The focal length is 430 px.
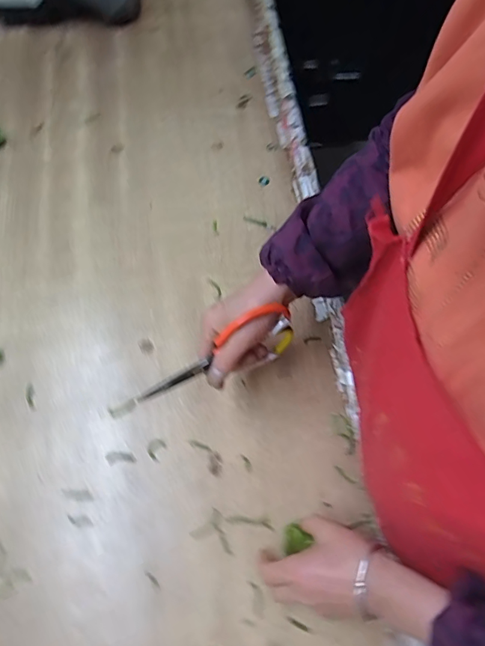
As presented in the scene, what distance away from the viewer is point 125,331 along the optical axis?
1.882ft

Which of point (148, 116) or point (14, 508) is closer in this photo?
point (14, 508)

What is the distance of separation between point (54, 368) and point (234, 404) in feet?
0.765

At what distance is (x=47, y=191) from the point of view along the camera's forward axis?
2.163 feet

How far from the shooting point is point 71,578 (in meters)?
0.445

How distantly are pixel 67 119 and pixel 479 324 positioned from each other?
0.745m

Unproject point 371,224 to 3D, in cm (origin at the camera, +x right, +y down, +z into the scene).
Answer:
(8.7, -6.6, 30.0)

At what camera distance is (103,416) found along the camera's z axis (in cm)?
51.8

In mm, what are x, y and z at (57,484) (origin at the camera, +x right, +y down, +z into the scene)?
(-215, 188, 487)

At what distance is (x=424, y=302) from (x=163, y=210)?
0.486 m

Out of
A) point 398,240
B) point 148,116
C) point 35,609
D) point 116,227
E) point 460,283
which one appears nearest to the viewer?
point 460,283

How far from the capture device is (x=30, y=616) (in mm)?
429

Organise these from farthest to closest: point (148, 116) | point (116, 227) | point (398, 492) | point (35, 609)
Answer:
point (148, 116) → point (116, 227) → point (35, 609) → point (398, 492)

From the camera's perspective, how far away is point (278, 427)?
0.519 meters

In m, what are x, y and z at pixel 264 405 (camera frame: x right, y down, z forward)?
(0.026, 0.102, 0.528)

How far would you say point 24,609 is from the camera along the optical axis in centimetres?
43.2

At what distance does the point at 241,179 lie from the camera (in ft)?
2.244

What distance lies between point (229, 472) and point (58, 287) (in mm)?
338

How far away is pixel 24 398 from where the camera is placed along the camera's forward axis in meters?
0.526

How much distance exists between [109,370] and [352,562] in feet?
1.166

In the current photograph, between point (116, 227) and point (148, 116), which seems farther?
point (148, 116)

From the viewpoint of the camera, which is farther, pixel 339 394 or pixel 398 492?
pixel 339 394

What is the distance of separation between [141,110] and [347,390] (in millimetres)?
574
